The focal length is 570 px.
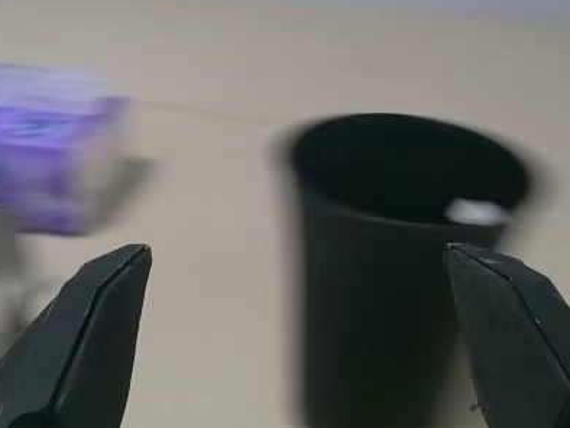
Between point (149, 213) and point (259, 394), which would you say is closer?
point (259, 394)

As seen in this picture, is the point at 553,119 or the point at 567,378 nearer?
the point at 567,378

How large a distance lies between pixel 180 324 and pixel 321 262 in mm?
125

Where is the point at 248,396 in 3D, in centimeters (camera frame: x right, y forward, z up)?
(-1.6, 24.6, -7.9)

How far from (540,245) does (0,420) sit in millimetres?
355

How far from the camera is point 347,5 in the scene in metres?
1.00

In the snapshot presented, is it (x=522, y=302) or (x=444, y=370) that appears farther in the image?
(x=444, y=370)

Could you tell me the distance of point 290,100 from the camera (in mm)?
578

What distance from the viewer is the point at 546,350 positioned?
0.286ft

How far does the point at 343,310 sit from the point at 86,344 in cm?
11.4

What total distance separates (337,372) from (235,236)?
164 millimetres

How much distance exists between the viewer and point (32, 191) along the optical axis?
34.8cm

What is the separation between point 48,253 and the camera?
32.8 centimetres

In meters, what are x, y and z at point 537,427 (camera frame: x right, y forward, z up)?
(0.037, 0.087, -0.031)

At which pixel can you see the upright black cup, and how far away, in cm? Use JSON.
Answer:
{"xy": [397, 289], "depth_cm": 17.6}

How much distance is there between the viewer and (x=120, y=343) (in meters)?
0.10

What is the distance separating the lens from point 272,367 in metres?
0.26

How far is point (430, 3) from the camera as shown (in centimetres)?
96.5
